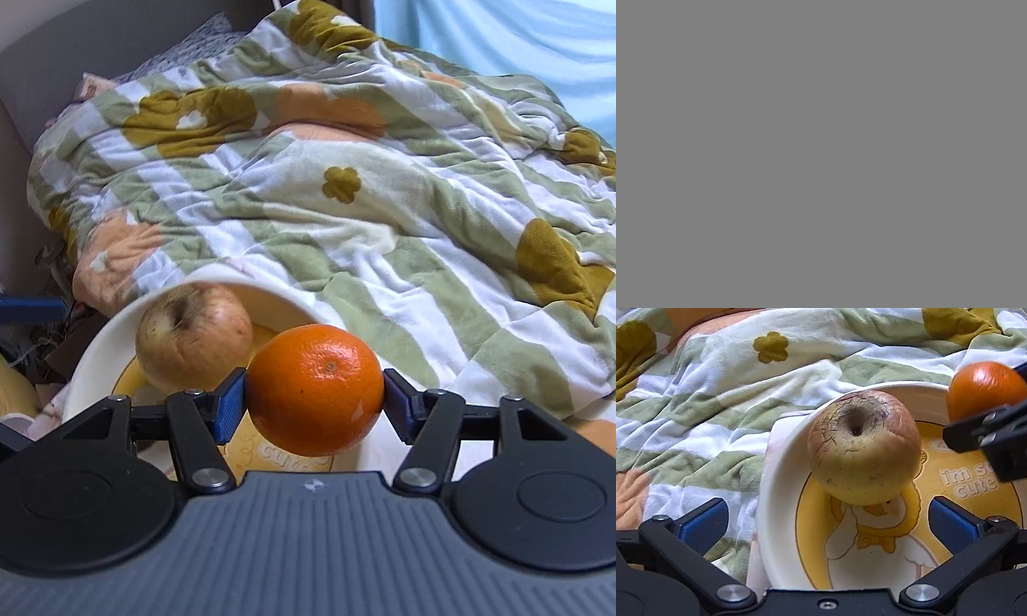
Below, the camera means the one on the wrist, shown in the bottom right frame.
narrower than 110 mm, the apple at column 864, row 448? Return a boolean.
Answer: True
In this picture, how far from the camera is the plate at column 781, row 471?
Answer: 204 mm
